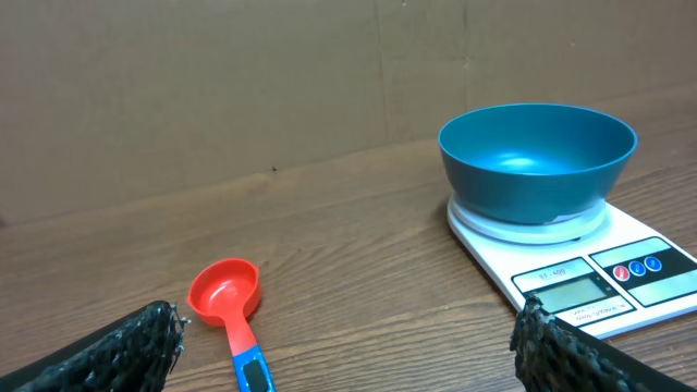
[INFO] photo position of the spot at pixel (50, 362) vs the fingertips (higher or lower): lower
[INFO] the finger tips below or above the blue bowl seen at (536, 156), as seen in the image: below
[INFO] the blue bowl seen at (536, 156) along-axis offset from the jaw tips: 12.2 in
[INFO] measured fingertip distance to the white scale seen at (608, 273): 11.1 in
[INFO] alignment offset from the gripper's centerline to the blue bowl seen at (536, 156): 8.4 in to the right, 2.5 in down
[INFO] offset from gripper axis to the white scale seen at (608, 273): 8.2 in to the right, 4.2 in down
